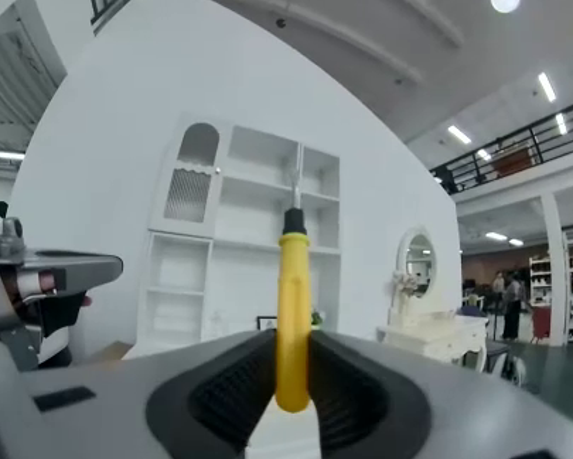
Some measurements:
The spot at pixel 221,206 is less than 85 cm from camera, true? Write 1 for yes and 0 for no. 0
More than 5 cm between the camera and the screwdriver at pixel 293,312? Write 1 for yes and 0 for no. 1
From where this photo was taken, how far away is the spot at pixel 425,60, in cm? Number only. 364.1
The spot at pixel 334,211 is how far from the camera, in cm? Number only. 126.3
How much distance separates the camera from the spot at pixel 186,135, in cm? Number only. 97.5
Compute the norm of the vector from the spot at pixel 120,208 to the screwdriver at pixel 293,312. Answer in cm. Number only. 122.4
